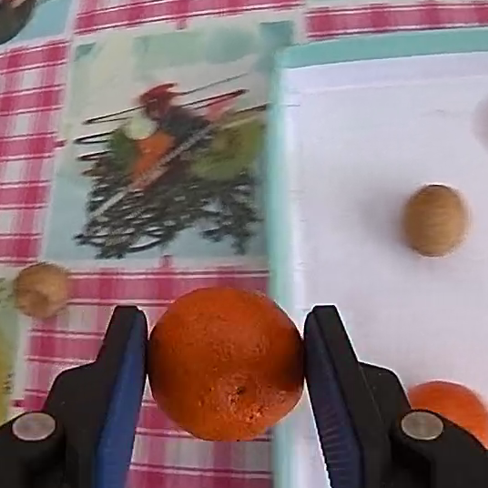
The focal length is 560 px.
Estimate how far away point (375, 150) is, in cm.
22.3
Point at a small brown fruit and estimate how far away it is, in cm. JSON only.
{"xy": [436, 219], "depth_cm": 18.7}
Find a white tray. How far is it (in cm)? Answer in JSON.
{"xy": [280, 281], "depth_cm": 18.6}
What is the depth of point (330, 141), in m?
0.229
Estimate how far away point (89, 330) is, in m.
0.222
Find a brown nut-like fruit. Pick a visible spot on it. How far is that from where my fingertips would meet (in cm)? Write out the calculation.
Where the fingertips would meet: at (224, 332), depth ~ 12.9 cm
Brown nut-like fruit: at (42, 289), depth ~ 21.0 cm
Ahead = object depth - fingertip depth = 21.0 - 12.9 = 8.1 cm
Right of the fingertips ~ -7.1 cm
Down from the fingertips ~ 0.7 cm
Straight-line distance = sqrt(ahead**2 + right**2 + down**2) = sqrt(8.1**2 + (-7.1)**2 + 0.7**2) = 10.8 cm
